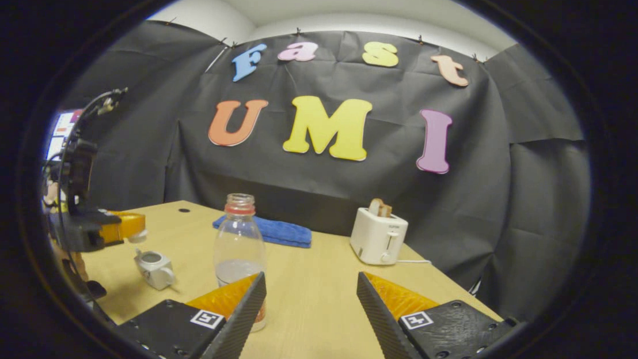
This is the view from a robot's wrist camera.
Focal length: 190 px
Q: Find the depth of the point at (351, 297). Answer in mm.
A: 301 mm
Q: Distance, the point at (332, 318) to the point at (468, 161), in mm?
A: 755 mm
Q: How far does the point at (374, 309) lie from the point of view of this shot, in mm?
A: 84 mm
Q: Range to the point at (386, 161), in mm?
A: 663 mm
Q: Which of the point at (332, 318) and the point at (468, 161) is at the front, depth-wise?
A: the point at (332, 318)
